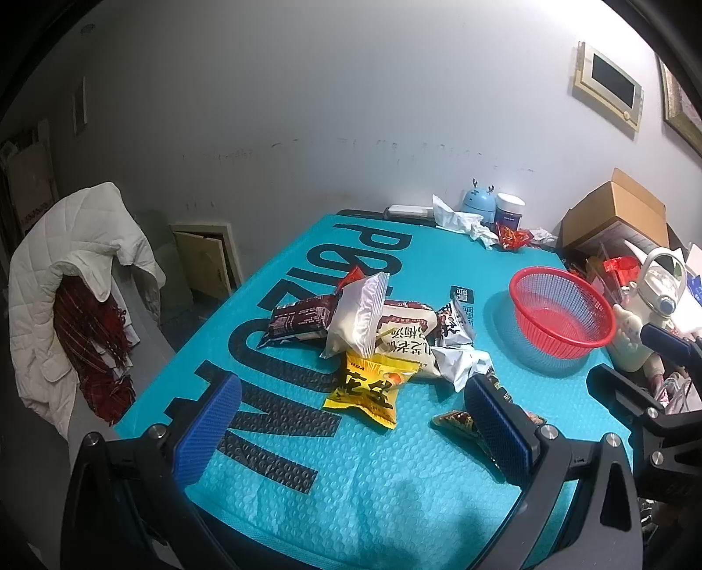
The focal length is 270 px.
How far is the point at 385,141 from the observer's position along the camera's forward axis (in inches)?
23.20

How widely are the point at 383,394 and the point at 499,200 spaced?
54.6cm

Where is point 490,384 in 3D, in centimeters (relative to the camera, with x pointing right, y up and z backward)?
(5.6, -3.5, -9.4)

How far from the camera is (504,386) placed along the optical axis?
0.259 metres

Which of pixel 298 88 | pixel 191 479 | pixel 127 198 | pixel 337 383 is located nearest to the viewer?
pixel 191 479

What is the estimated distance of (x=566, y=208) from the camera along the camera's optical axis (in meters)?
0.510

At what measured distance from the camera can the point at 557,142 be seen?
16.89 inches

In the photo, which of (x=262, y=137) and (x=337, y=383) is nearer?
(x=337, y=383)

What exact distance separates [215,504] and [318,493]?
0.306 feet

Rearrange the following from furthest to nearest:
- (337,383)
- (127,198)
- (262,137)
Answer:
(127,198)
(262,137)
(337,383)

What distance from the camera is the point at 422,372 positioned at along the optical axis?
0.859 feet

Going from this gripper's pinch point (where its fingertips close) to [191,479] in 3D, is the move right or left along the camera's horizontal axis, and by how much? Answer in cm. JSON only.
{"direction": "left", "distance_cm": 4.9}

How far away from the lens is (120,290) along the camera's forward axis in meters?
0.495

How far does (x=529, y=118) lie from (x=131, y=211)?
164.9 cm

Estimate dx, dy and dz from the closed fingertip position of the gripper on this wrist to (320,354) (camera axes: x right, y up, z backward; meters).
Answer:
(-0.033, -0.031, -0.168)

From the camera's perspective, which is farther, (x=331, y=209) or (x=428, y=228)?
(x=331, y=209)

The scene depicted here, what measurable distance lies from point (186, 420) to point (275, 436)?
0.591 ft

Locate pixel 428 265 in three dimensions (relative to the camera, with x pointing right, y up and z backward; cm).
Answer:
(14.0, 5.6, -46.4)

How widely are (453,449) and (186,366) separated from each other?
0.304m

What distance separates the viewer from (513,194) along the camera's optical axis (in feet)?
1.819

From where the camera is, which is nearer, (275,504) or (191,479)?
(191,479)

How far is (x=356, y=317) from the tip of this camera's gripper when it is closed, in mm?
134

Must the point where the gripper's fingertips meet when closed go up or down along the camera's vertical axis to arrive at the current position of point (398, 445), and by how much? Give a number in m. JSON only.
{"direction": "down", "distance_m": 0.101}

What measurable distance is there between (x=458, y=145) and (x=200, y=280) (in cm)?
111.0

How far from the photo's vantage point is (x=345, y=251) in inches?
19.72

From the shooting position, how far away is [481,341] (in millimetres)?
317

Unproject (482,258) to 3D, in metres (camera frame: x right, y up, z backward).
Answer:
(0.263, 0.075, -0.485)
